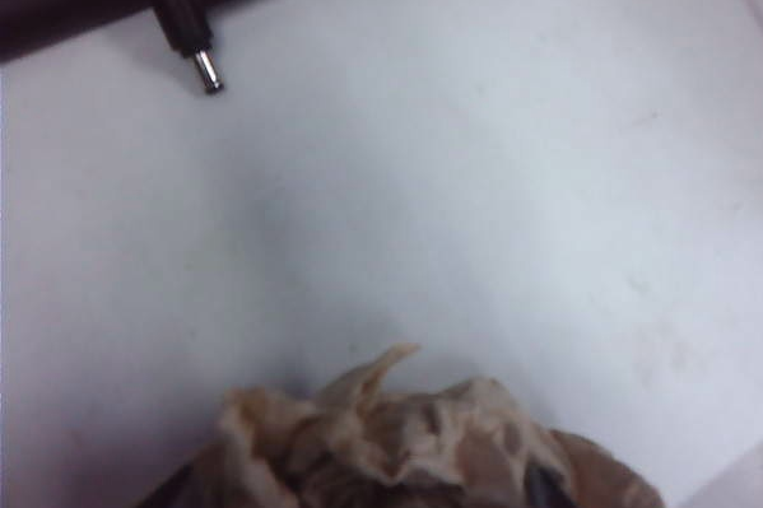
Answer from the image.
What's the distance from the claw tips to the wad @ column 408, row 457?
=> 0.013m.
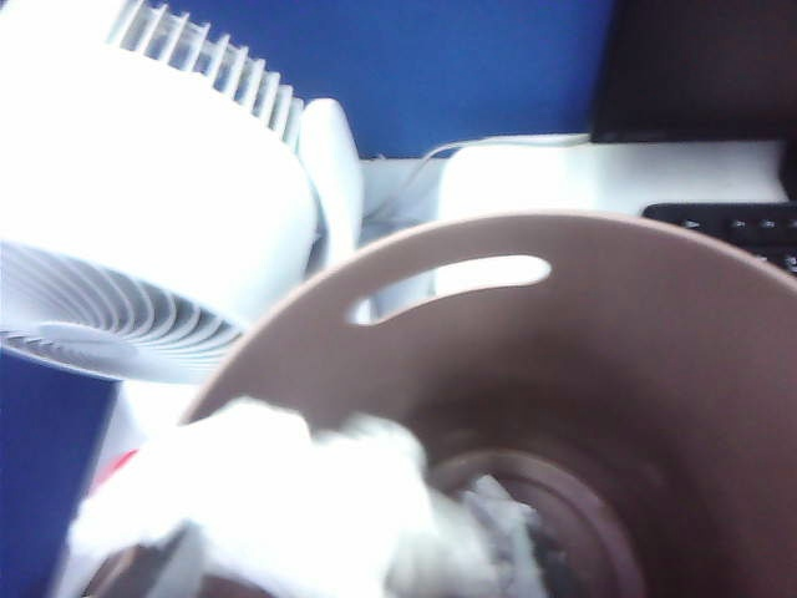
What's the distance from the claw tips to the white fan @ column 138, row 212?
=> 0.191m.
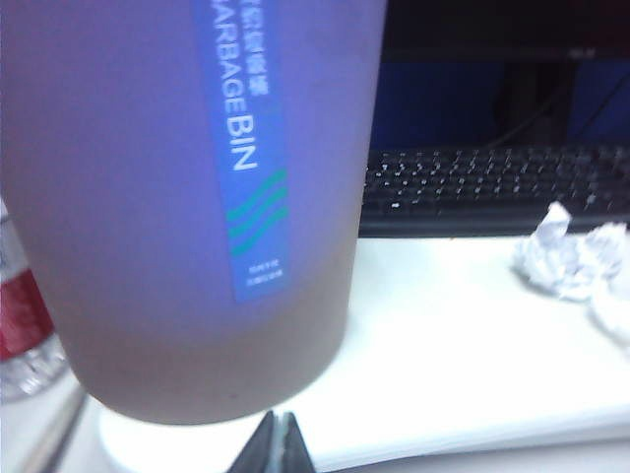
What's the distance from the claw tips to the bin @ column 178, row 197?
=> 0.089m.
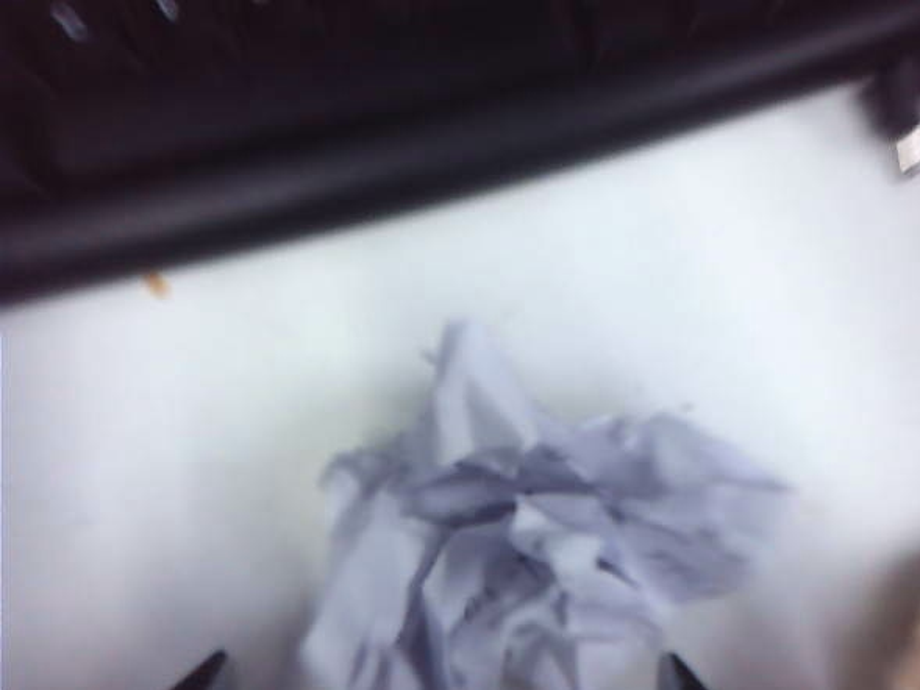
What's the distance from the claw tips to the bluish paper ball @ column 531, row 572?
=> 0.025m.
